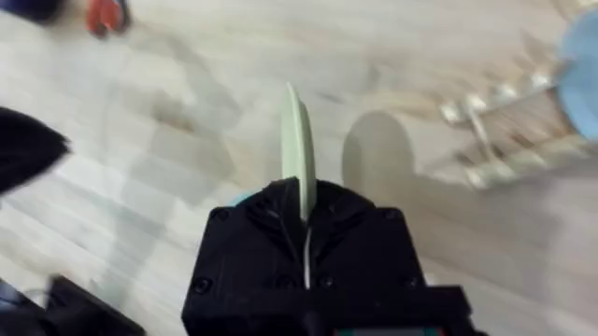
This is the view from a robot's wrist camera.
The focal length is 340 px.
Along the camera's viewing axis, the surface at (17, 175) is 23.2 cm out.
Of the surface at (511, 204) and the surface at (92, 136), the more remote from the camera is the surface at (92, 136).
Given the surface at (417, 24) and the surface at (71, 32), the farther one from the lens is the surface at (71, 32).
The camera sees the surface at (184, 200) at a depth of 46.6 cm.
